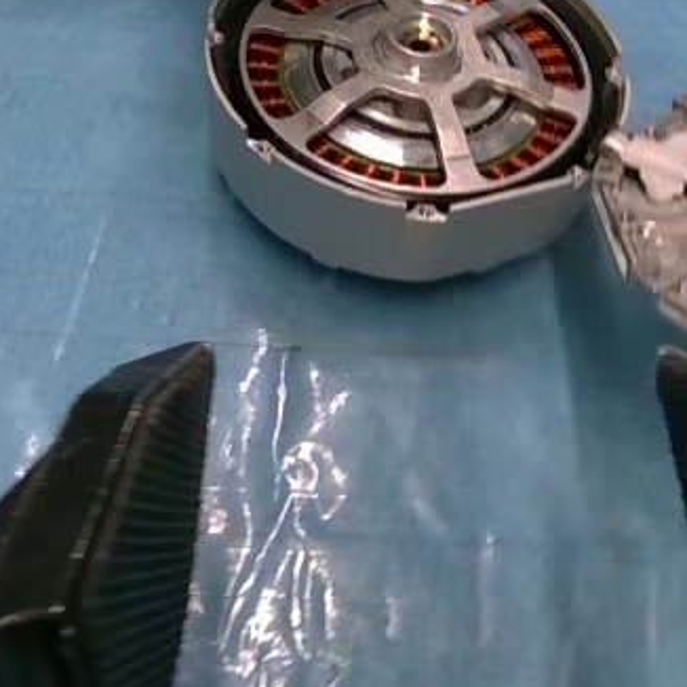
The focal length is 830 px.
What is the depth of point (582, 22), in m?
0.197
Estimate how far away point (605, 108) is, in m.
0.184
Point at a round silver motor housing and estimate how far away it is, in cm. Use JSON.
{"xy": [405, 129], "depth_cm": 17.5}
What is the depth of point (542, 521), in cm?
16.0
